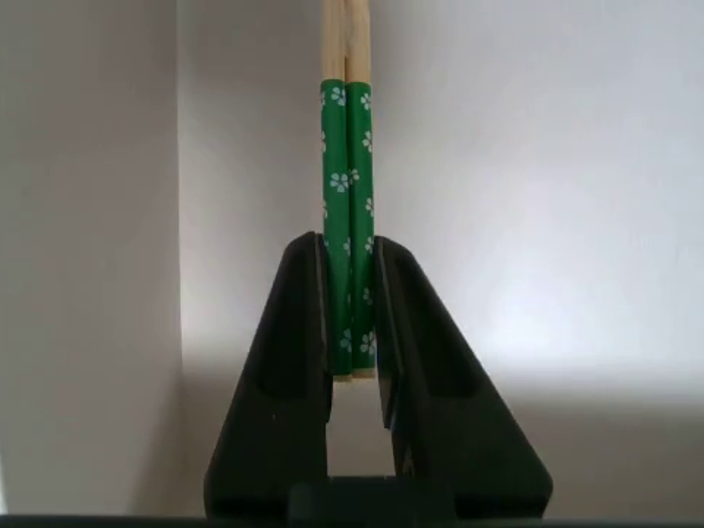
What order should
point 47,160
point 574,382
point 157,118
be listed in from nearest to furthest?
point 47,160 < point 157,118 < point 574,382

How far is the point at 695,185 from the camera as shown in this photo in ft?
0.84

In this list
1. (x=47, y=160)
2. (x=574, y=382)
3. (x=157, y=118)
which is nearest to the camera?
(x=47, y=160)

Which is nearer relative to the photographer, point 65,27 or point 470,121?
point 65,27

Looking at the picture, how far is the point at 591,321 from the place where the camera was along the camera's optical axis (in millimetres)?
274

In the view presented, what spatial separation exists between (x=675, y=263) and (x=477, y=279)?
105mm

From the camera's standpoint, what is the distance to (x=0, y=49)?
10.5cm

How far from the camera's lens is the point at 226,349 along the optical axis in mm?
266

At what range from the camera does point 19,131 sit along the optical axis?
11.4cm

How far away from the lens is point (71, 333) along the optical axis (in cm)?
14.4

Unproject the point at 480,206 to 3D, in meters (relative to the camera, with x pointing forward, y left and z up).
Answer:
(0.257, -0.067, 0.030)

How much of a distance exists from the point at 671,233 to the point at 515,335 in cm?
9.5

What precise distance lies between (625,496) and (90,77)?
0.36m

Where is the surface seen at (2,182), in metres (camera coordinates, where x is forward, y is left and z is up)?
(0.109, 0.085, 0.020)

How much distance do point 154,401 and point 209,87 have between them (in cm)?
15.0

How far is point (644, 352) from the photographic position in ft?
0.92

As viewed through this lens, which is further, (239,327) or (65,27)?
(239,327)

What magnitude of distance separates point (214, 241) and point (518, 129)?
16.4cm

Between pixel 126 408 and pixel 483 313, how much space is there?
18.6 cm

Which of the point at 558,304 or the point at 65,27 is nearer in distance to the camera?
the point at 65,27

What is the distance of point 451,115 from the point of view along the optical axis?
0.24m

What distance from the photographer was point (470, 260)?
0.26 m

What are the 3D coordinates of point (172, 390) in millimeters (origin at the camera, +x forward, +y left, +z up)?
(244, 94, -67)
